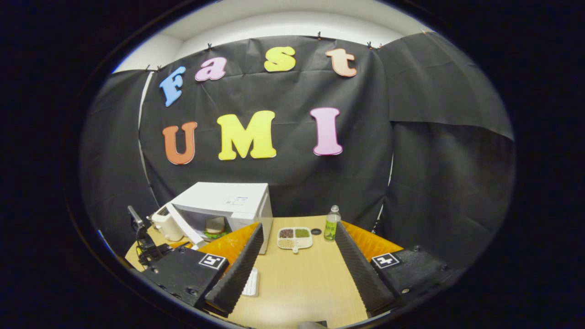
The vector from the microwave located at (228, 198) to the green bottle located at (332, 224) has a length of 45.6 cm.
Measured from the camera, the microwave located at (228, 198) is 56.7 cm away.
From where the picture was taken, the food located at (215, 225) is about 58.7 cm away.
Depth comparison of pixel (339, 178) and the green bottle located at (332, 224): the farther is pixel (339, 178).
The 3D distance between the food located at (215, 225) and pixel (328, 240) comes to 55.3 cm.
